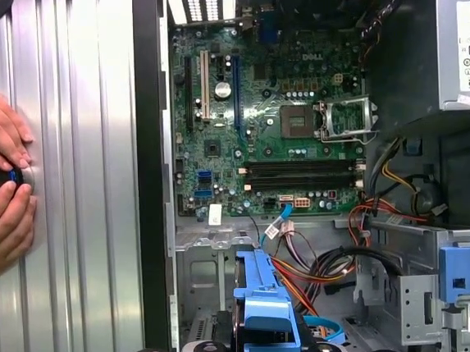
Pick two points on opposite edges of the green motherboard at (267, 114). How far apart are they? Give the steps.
Real size ≈ 22.0 cm
Edges: (267, 44), (269, 213)
Size in pixels = √((269 - 267)² + (213 - 44)²) = 169 px
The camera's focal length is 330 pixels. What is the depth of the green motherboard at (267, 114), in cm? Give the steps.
Depth = focal length × real size / size in pixels = 330 × 22.0 / 169 = 43.0 cm
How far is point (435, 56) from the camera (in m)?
0.28
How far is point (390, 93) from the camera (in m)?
0.37
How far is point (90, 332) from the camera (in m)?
0.44
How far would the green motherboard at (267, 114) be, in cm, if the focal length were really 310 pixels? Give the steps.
Depth = focal length × real size / size in pixels = 310 × 22.0 / 169 = 40.4 cm
